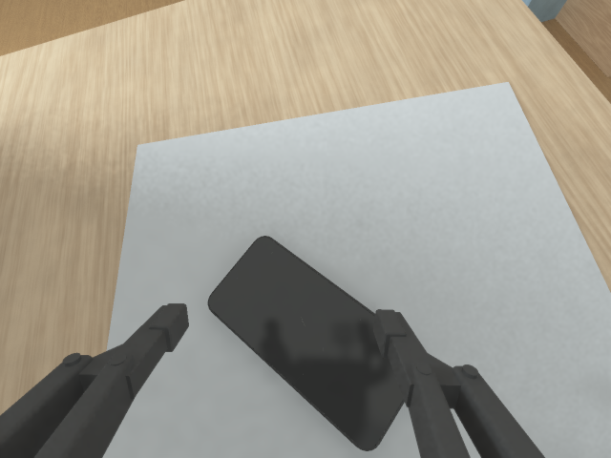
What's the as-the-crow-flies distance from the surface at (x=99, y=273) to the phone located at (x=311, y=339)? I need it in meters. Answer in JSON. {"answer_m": 0.199}
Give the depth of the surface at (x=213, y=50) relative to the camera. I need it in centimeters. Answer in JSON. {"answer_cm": 32.9}
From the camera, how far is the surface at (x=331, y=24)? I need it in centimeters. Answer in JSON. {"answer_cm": 31.8}
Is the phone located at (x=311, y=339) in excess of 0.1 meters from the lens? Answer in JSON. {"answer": true}
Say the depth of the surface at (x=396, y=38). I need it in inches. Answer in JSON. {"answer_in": 11.7}
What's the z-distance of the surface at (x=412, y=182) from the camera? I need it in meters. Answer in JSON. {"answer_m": 0.235}
